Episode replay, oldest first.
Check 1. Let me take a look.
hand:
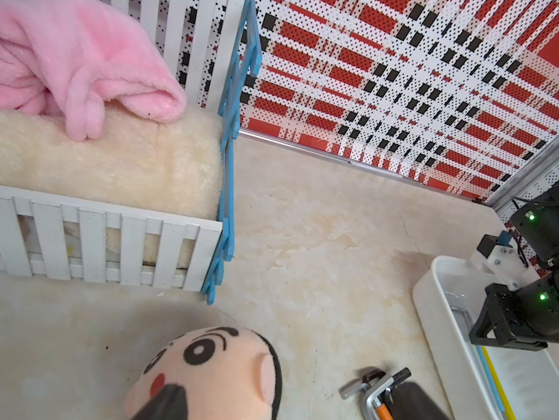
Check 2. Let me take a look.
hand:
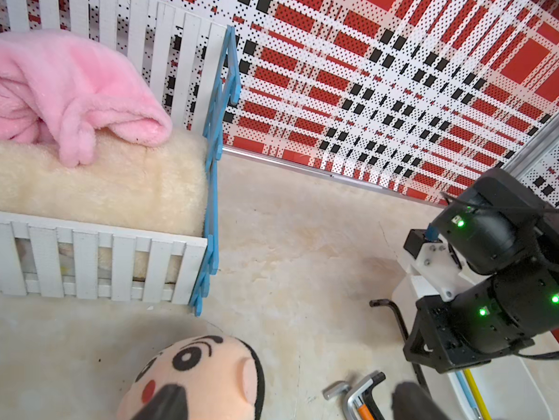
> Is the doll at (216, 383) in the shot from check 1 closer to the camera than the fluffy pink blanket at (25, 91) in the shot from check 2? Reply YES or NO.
YES.
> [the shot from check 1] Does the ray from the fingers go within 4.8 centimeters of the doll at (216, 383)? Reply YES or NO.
NO.
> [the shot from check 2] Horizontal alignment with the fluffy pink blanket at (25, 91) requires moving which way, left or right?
Left.
